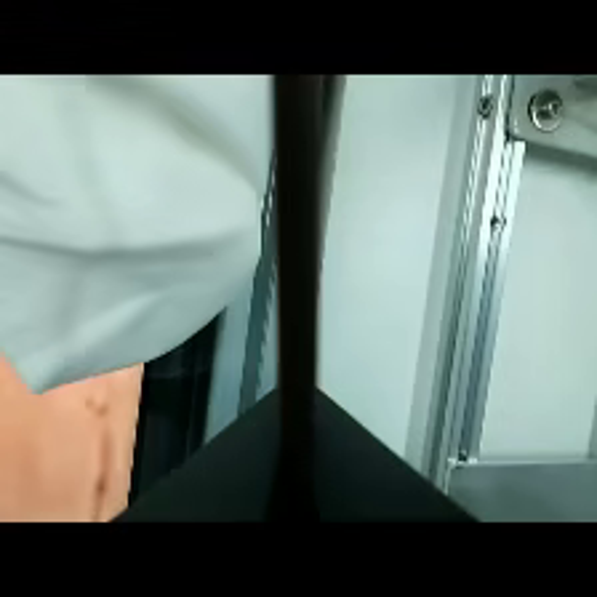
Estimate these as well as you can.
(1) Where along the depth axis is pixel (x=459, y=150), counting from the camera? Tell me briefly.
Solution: The depth of pixel (x=459, y=150) is 316mm.
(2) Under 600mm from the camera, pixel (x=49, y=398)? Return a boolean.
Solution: true
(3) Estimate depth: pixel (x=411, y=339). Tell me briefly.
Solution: In this image, the depth of pixel (x=411, y=339) is roughly 319mm.
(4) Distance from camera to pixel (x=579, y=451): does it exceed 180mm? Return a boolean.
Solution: true
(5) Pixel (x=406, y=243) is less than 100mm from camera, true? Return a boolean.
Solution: false
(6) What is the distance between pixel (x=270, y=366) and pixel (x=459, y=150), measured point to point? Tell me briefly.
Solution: Measured in 3D, the distance from pixel (x=270, y=366) to pixel (x=459, y=150) is 142mm.
